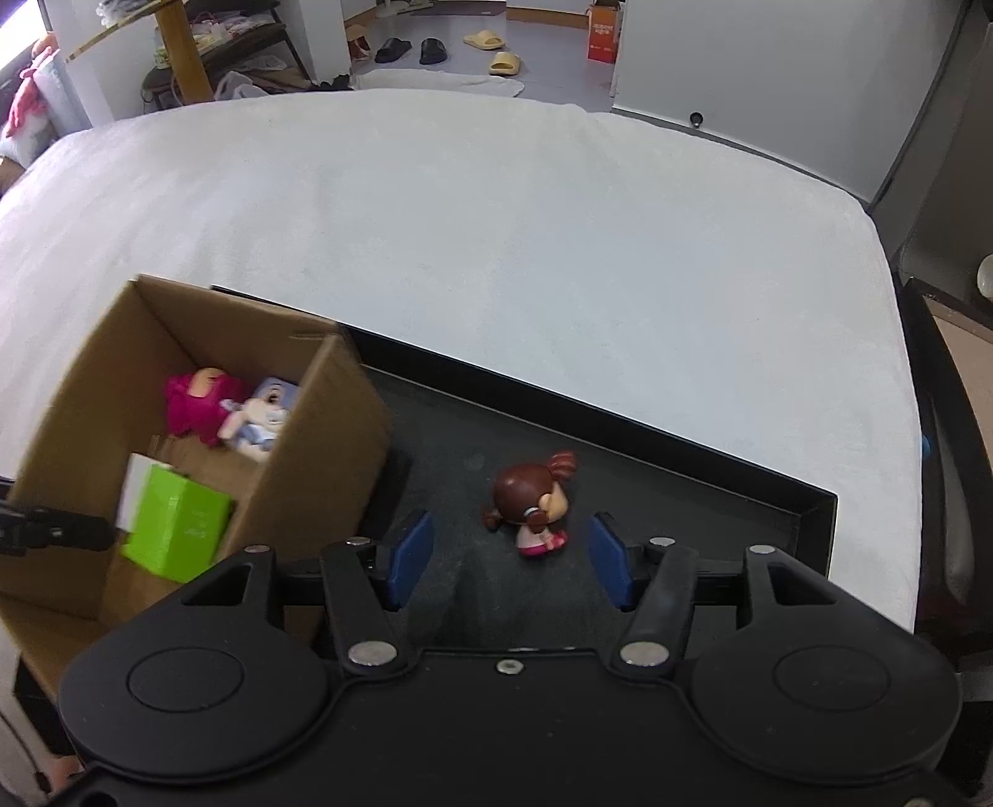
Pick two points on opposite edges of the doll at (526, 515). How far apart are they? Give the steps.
Physical size ~ 4.4 cm
Edge pixels: (522, 554), (533, 463)
Size in pixels = sqrt((533 - 522)**2 + (554 - 463)**2) = 92 px
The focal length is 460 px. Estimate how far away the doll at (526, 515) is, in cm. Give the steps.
Distance = focal length * physical size / size in pixels = 460 * 4.4 / 92 = 22.0 cm
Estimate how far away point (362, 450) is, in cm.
19.6
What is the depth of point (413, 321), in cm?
29.5
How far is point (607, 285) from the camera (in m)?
0.305
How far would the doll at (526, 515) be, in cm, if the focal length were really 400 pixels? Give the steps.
Distance = focal length * physical size / size in pixels = 400 * 4.4 / 92 = 19.1 cm
